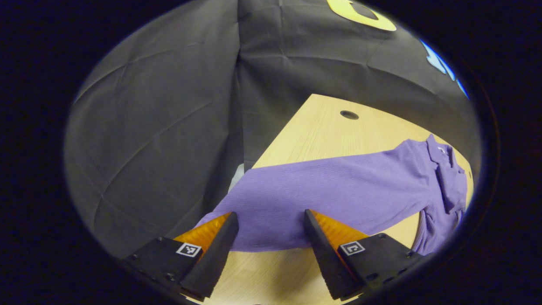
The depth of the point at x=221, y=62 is 49.6 centimetres.
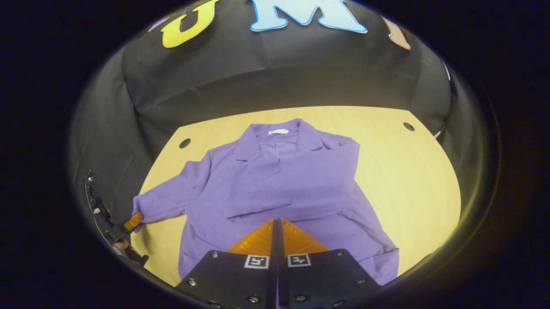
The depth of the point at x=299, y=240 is 8.0 centimetres.
